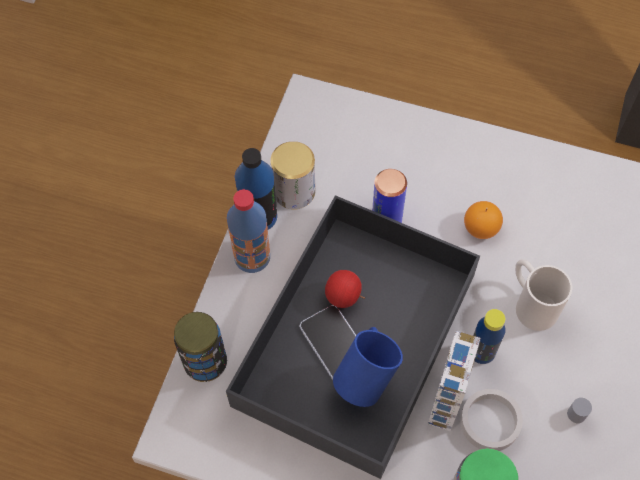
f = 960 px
[request] check: width of the box seen at <454, 380> < 0.075 ft?
A: No
B: Yes
[reply] A
[request] What's the minimum gripper opening that fits around the jar seen at <200, 346>?
A: 0.5 ft
B: 0.3 ft
C: 0.7 ft
D: 0.2 ft
[reply] D
